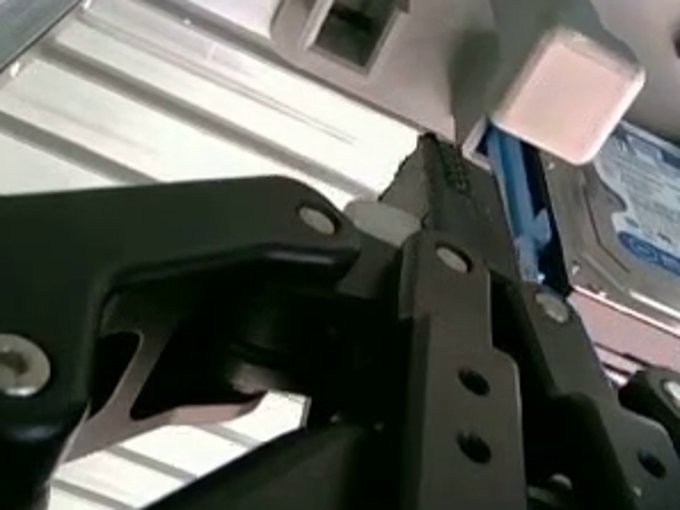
Query: Checking: how far is the spot at (573,67) from the spot at (106,92) in inches?
Result: Somewhere around 9.0 inches.
Query: Which is nearer to the camera, would you say: the spot at (356,234) or the spot at (607,339)?
Result: The spot at (356,234) is nearer.
Query: Seen from the camera, which is farther off, the spot at (559,501) or the spot at (106,92)?
Result: It's the spot at (106,92).
